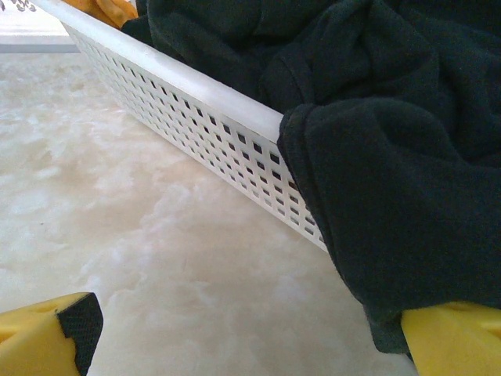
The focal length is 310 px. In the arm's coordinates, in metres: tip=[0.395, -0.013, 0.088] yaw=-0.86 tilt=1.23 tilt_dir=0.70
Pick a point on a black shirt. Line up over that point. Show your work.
Black shirt: pixel (391, 196)
Spot straight below the gripper: below the image
Gap right in the image ≈ 0.031 m
Gap up in the image ≈ 0.008 m
Image right, in the arm's axes = (cos(yaw), sin(yaw)) = (cos(-0.86), sin(-0.86)) = (0.652, -0.758)
Image up, in the arm's axes = (-sin(yaw), cos(yaw)) = (0.758, 0.652)
Move = gap right × image right + gap up × image up = 0.031 × (0.652, -0.758) + 0.008 × (0.758, 0.652) = (0.026, -0.018) m
New position = tip + move = (0.395, -0.013) + (0.026, -0.018) = (0.421, -0.031) m
Distance to move = √(0.026² + (-0.018)²) = 0.032 m
Already lined up (within 0.02 m)? 0.032 ≥ 0.02, so no
